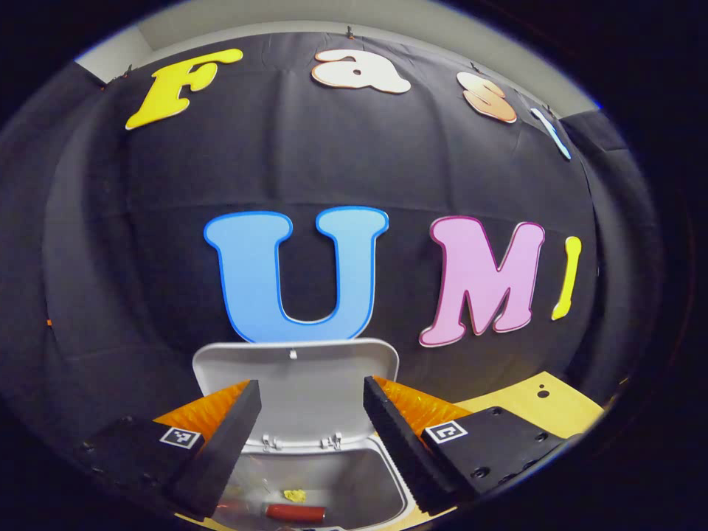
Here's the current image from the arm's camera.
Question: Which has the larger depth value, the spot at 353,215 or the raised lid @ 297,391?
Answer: The spot at 353,215 is the more distant one.

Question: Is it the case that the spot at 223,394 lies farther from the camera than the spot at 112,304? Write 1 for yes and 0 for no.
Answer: 0

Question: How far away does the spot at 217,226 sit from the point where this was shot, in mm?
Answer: I'd estimate 370 mm.

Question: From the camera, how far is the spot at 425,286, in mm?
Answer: That's 458 mm.

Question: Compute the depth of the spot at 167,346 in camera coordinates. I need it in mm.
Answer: Roughly 405 mm from the viewpoint.

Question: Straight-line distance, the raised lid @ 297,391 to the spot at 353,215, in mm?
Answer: Just about 329 mm.

